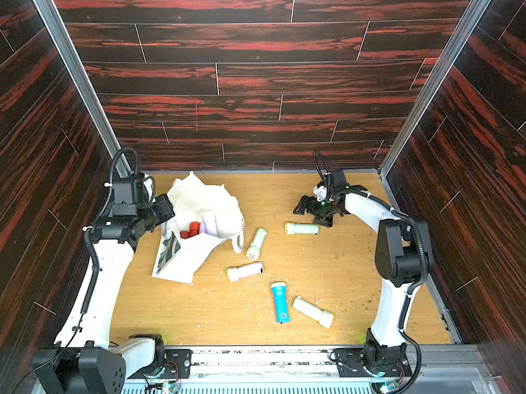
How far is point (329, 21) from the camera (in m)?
0.772
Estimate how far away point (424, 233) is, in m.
0.554
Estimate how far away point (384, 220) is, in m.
0.563
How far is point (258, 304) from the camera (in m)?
0.856
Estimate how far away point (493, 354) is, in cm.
72.0
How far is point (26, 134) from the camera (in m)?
0.690
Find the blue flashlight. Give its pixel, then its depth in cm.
(279, 293), 84.6 cm
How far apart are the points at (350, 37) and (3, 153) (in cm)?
96.4
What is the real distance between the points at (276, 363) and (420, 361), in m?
0.368
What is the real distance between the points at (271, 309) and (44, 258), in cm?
68.4
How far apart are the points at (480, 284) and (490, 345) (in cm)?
16.1
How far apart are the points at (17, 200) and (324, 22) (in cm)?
94.7
